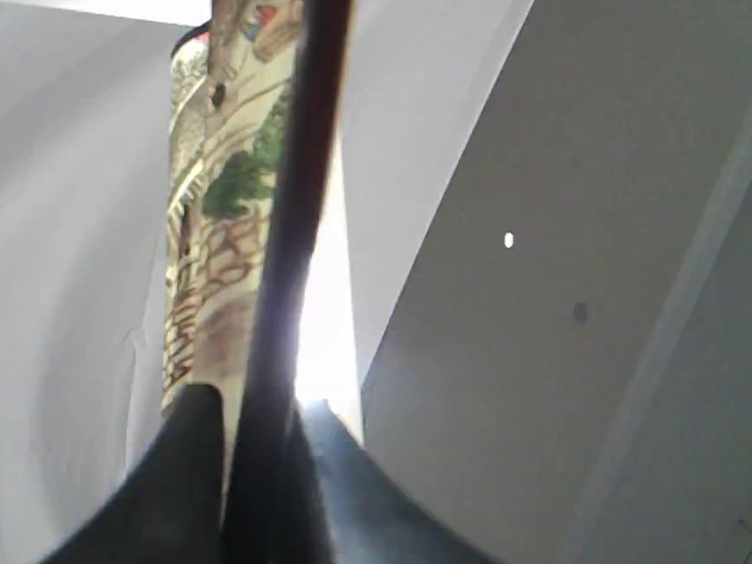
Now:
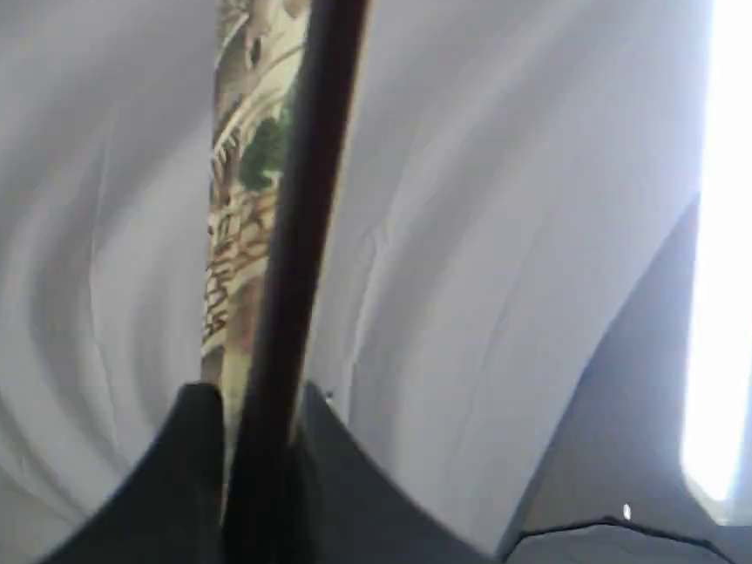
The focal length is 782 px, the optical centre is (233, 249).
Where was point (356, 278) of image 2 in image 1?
[118, 391]
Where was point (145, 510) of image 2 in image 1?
on the gripper
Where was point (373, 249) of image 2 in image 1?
[131, 360]
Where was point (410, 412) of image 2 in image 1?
hidden
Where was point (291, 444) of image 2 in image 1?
on the gripper
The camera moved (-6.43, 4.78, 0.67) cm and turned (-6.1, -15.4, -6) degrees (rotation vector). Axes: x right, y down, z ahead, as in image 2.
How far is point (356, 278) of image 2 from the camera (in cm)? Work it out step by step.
In image 1: (118, 391)
Lens distortion: small
Corrected for the turn = (118, 391) rotated by (6.1, 15.4, 6) degrees = (320, 304)
Disparity in x = 320 - 356 = -36 px
Pixels from centre = 320 - 233 = 87 px
Depth = (focal length * move right - pixels from centre * move ahead) / disparity = (782 * (-6.43) - 87 * 0.67) / (-36) = (-5028.26 - 58.29) / (-36) = -5086.55 / (-36) = 141.3 cm
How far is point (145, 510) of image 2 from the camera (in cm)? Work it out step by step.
In image 1: it moves with the camera, so can't triangulate
Estimated depth ≈ 8.0 cm
